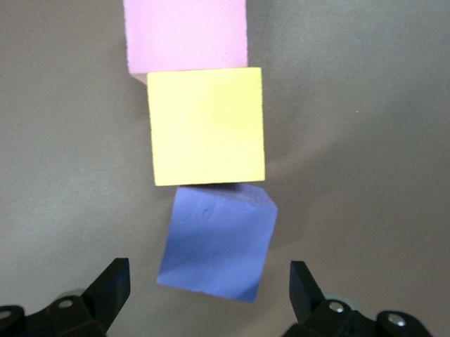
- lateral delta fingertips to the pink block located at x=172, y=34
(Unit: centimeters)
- left 1.8 cm
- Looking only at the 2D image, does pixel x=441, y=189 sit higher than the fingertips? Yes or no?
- yes
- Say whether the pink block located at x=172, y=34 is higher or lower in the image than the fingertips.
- higher
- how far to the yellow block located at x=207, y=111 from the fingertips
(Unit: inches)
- ~3.8 in
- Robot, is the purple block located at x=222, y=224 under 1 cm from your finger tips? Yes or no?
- no
